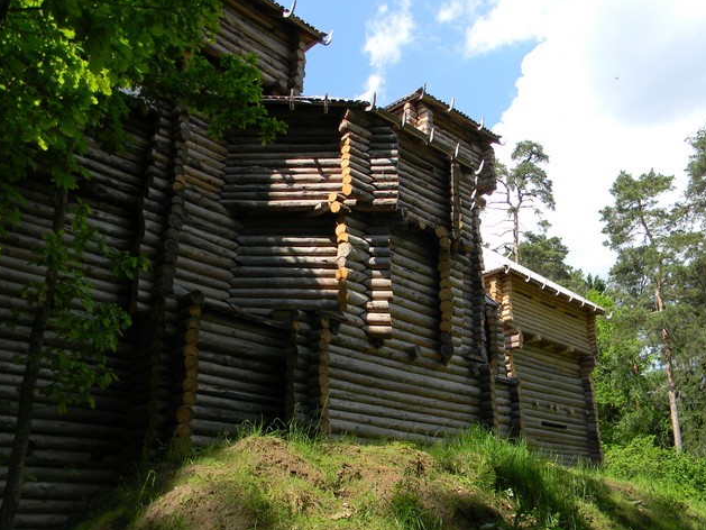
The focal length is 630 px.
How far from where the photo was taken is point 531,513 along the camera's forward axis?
8.92 metres

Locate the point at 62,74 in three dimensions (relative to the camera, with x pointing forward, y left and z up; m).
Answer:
(7.42, 3.34, 2.18)

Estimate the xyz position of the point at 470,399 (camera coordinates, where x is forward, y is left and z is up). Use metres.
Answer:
(15.59, -2.94, -3.34)

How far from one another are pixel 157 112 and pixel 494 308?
33.7ft

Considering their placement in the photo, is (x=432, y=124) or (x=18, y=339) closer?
(x=18, y=339)

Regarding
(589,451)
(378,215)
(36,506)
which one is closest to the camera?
(36,506)

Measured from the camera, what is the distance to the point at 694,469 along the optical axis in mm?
25479

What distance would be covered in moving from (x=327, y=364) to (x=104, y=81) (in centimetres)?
670

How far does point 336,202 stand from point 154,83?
5.13 metres

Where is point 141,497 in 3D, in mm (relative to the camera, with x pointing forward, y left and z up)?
(8212, 2739, -3026)

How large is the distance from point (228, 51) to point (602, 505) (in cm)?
1355

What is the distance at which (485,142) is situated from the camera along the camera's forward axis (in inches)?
844

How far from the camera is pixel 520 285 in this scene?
22958mm

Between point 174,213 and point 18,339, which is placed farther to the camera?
point 174,213

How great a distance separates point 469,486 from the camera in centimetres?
947

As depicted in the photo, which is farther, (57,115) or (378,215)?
(378,215)

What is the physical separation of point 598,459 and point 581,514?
625 inches

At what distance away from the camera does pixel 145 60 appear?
893cm

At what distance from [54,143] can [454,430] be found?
1076cm

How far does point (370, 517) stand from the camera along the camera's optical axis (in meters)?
7.97

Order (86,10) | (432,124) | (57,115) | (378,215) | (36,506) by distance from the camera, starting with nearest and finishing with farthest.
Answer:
(86,10), (57,115), (36,506), (378,215), (432,124)

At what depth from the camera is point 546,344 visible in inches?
927

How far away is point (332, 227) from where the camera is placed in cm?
1426
